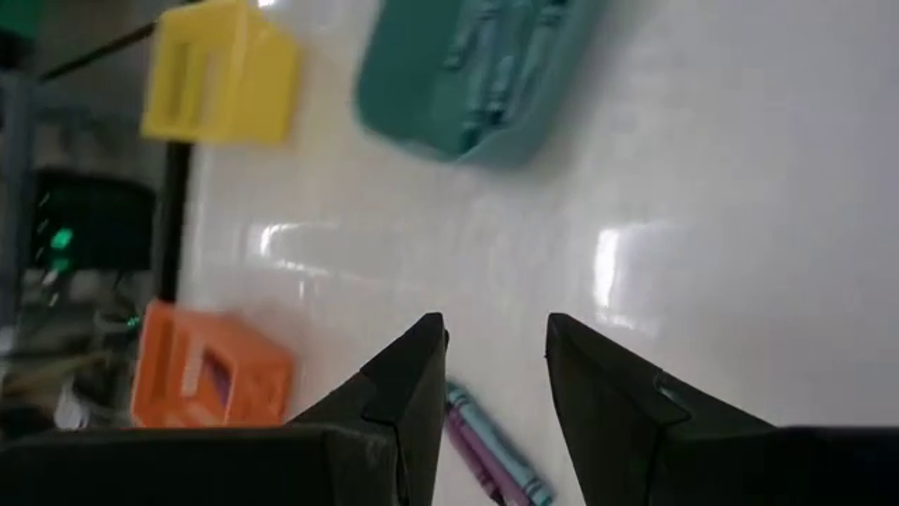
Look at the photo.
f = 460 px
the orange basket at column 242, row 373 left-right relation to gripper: left
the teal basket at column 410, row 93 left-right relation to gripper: left
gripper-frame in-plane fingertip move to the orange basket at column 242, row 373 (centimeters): left by 16.7; down by 13.9
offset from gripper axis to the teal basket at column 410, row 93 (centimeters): left by 3.7; up by 5.5
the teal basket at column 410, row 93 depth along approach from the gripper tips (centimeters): 20.5
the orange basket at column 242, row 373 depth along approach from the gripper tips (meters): 0.188
